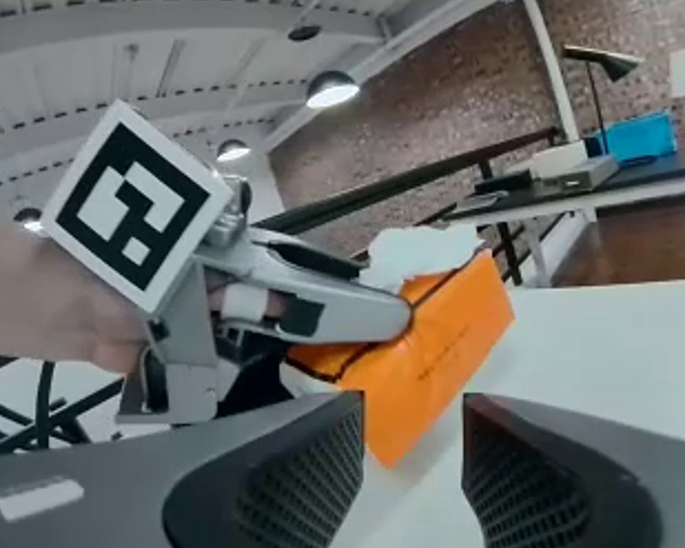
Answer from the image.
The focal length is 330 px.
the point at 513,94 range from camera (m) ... 2.401
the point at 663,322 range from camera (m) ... 0.220
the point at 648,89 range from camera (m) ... 1.600
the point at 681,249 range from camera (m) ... 1.300
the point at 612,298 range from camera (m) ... 0.286
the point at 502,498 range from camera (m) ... 0.084
